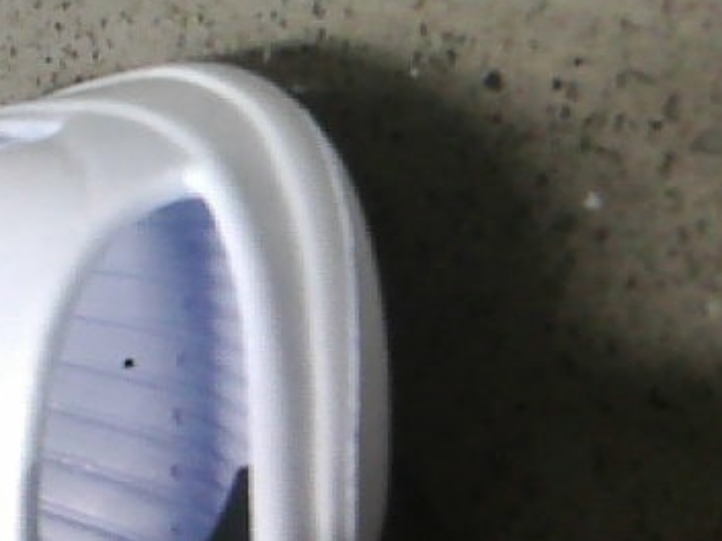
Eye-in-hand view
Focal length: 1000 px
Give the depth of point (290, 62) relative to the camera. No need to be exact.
I'd say 16 cm.

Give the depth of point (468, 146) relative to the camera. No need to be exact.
I'd say 14 cm.

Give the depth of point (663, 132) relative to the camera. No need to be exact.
I'd say 12 cm.

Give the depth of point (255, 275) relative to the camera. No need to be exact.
I'd say 10 cm.

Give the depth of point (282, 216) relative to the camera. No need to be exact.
I'd say 10 cm.

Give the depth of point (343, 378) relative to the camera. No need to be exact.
I'd say 10 cm.

